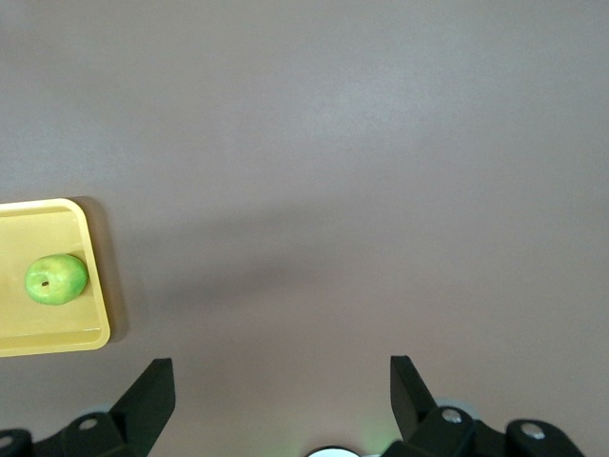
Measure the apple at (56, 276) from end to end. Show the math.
Actual span ≈ 8.0 cm
Endpoints: (56, 254), (56, 305)
Span in pixels = 305 − 254 = 51 px
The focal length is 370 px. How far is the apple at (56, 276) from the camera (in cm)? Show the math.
Distance = focal length × actual span ÷ span in pixels = 370 × 8.0 ÷ 51 = 58.0 cm
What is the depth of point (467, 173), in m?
0.580
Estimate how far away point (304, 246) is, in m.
0.613
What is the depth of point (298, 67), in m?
0.555
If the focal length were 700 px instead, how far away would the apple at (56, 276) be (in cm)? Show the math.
Distance = focal length × actual span ÷ span in pixels = 700 × 8.0 ÷ 51 = 109.8 cm
